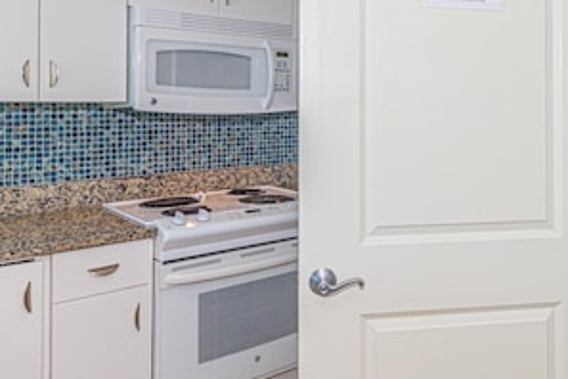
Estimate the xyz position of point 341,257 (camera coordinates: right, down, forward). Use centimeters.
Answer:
(14, 16, 151)

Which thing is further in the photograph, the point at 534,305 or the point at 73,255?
the point at 73,255

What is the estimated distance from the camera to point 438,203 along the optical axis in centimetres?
150

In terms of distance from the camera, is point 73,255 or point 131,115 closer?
point 73,255

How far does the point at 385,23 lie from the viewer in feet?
4.74

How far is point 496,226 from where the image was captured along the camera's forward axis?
1506 mm

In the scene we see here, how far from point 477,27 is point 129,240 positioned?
140 centimetres

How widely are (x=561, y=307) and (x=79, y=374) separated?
1.54m

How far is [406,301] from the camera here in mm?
1531

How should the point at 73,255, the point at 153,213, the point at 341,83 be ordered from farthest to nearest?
the point at 153,213 → the point at 73,255 → the point at 341,83

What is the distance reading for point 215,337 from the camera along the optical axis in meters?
2.52

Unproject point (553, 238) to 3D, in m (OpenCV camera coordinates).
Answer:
(0.68, 0.13, 1.50)

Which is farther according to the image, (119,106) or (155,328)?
(119,106)

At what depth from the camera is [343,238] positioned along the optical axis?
1506 mm

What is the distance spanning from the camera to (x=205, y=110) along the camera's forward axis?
2.73m

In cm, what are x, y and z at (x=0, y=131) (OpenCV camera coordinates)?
(-106, -24, 261)

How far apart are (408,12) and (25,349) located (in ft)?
5.05

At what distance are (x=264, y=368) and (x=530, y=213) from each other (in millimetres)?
1494

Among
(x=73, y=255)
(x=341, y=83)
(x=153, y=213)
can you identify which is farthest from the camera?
(x=153, y=213)

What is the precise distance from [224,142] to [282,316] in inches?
37.6

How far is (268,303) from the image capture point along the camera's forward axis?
2.67 m

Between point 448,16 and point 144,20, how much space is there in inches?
57.1

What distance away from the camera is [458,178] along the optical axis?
4.88 ft
